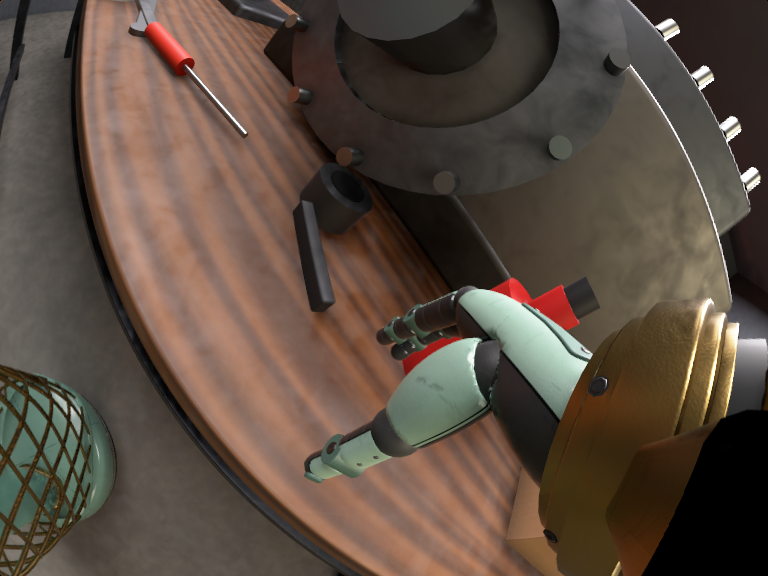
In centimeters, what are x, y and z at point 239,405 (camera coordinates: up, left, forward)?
(-9.4, 11.6, 19.8)

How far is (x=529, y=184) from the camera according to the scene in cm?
41.9

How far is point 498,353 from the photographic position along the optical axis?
73mm

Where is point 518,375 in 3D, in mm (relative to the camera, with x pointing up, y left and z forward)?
(-20, -31, 60)

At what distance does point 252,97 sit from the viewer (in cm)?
40.5

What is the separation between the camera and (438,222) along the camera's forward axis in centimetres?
50.9

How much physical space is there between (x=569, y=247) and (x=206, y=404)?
21.24 inches

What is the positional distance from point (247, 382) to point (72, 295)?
40.68 inches

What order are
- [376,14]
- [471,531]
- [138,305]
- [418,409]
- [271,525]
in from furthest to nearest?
[271,525] > [471,531] > [376,14] > [138,305] > [418,409]

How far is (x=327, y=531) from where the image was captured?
184 millimetres

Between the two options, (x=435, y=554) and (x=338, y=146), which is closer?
(x=435, y=554)

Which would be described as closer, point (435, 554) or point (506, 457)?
point (435, 554)

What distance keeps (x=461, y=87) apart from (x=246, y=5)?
0.86 m

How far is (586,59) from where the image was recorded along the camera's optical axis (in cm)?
22.7

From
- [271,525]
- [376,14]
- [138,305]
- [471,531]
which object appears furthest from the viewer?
[271,525]

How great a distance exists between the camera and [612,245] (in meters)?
0.38

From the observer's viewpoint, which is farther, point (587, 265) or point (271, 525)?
point (271, 525)

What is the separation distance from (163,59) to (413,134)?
46.4cm

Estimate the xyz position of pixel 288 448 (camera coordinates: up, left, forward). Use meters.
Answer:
(-0.135, 0.080, 0.207)

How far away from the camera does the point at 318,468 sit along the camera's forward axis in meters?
0.10

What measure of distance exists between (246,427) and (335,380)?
10.6 cm

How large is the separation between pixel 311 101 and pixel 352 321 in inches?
15.49

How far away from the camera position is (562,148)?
0.893 ft
